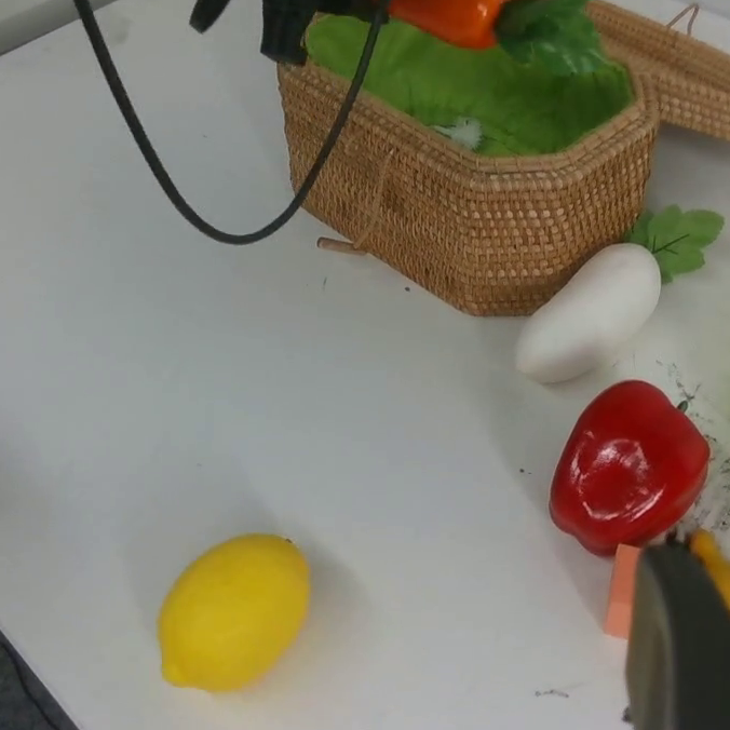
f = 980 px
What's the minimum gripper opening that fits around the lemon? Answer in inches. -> 3.0
